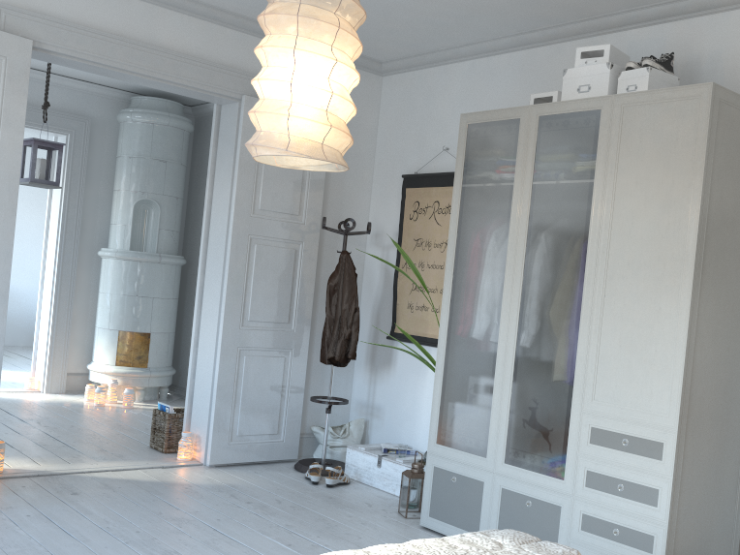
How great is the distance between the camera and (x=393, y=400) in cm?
584

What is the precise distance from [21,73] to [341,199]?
222 cm

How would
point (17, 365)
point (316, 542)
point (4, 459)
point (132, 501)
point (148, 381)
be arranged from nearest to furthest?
point (316, 542) < point (132, 501) < point (4, 459) < point (148, 381) < point (17, 365)

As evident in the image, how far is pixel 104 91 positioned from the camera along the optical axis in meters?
8.00

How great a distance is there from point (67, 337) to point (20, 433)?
2032 mm

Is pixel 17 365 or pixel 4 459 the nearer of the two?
pixel 4 459

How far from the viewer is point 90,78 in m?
7.76

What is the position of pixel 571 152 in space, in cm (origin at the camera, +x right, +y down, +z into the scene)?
(152, -94, 640)

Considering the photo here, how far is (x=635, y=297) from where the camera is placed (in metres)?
3.57

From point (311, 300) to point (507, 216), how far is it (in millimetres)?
2024

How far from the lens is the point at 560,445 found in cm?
582

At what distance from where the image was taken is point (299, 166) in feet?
9.39

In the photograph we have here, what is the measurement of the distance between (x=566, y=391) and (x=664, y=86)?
307 centimetres

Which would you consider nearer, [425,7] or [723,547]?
[723,547]

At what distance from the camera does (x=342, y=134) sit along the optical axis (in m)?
2.64

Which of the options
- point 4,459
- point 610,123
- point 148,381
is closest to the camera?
point 610,123

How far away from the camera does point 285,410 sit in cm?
575

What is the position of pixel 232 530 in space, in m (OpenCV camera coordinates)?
(-0.66, 1.22, 4.15)

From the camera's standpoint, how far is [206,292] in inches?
222

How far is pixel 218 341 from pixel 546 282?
7.86 feet

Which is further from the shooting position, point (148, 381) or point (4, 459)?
point (148, 381)

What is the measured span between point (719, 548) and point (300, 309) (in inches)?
121

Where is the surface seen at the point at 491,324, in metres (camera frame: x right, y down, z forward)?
(0.94, 0.37, 6.62)
